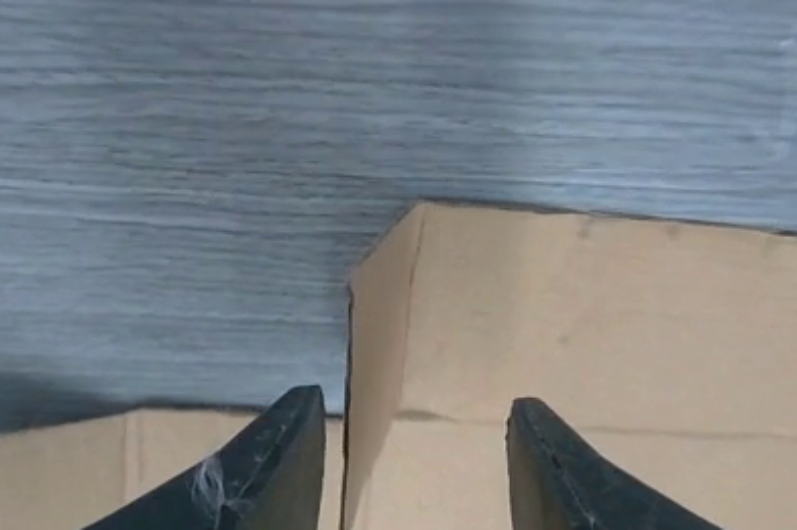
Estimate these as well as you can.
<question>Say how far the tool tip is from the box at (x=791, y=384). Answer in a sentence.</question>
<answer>The box is 12.9 cm away.</answer>
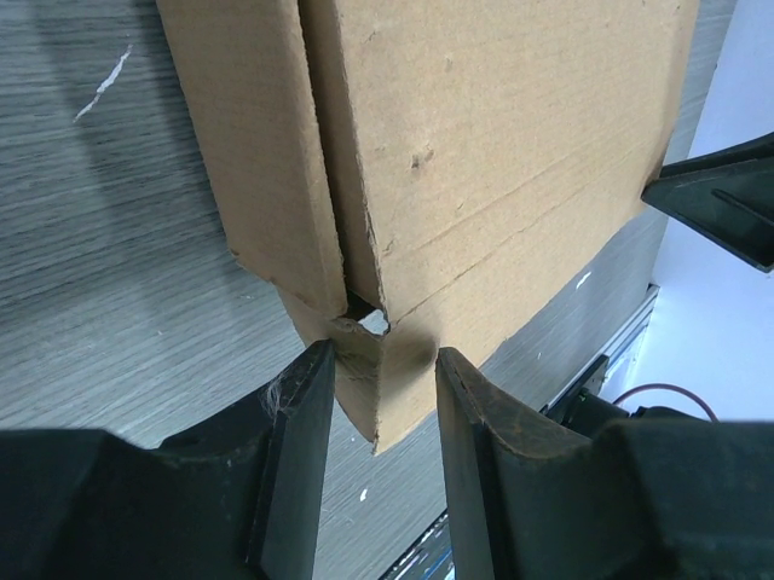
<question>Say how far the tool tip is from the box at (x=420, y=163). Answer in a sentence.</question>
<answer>The box is 5.9 cm away.</answer>
